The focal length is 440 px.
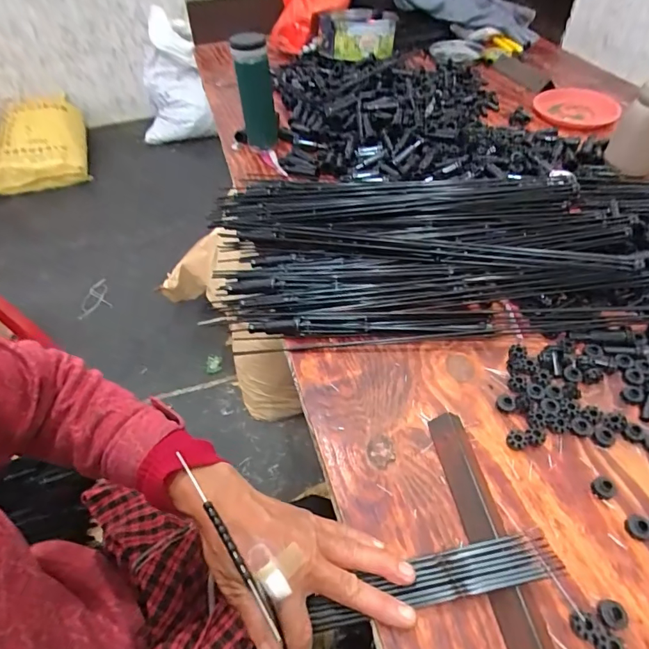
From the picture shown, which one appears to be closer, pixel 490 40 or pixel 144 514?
pixel 144 514

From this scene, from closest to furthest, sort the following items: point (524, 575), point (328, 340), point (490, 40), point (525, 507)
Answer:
point (524, 575) < point (525, 507) < point (328, 340) < point (490, 40)

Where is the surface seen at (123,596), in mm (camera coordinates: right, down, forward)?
(-223, 302, 482)

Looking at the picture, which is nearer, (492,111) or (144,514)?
(144,514)

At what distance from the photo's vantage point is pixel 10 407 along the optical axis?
0.344 meters

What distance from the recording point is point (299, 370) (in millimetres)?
508

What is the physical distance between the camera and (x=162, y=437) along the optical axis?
394 mm

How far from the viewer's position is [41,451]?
400 millimetres

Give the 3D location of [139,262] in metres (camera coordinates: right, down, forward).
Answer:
(-0.910, -0.307, 2.143)

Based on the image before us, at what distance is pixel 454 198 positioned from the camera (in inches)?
25.80

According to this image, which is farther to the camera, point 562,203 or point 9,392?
point 562,203

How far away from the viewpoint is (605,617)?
337 mm

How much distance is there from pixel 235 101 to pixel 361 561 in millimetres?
1060

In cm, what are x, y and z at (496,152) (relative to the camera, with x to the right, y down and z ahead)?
(29.8, -29.8, 75.5)

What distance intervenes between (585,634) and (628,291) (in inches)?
15.68

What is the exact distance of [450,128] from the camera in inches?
30.71

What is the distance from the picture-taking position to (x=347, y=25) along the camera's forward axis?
1.078 m

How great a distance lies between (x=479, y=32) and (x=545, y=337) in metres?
1.181

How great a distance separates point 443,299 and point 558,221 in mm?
228

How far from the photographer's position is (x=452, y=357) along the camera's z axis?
50.9 cm

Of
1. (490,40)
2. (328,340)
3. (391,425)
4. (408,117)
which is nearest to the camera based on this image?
(391,425)

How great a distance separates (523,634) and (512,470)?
0.133m

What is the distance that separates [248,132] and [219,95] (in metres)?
0.293
